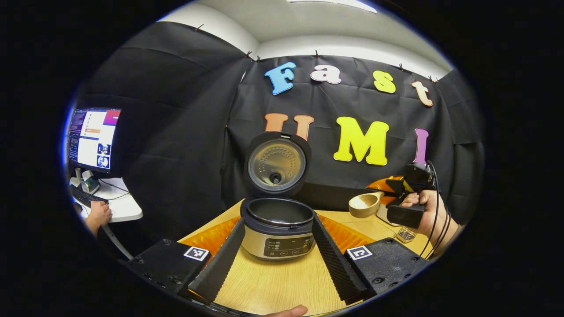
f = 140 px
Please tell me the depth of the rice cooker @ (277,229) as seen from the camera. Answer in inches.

About 9.8 inches

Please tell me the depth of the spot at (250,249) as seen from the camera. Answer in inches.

About 9.6 inches

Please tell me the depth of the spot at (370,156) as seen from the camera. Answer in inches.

About 25.2 inches

